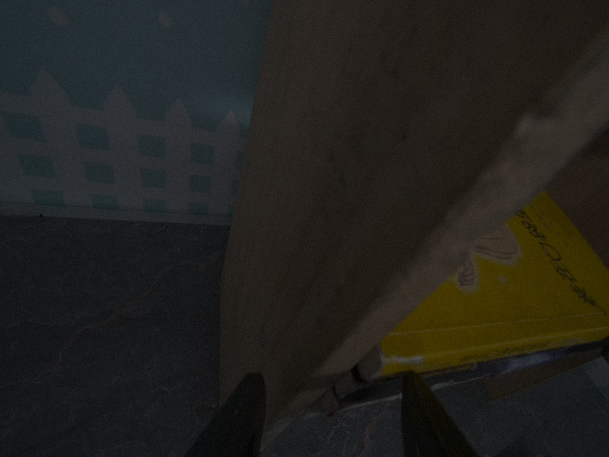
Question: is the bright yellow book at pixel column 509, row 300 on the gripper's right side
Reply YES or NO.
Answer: YES.

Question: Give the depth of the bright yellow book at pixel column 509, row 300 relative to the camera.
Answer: The estimated depth of the bright yellow book at pixel column 509, row 300 from the camera is 12.5 centimeters.

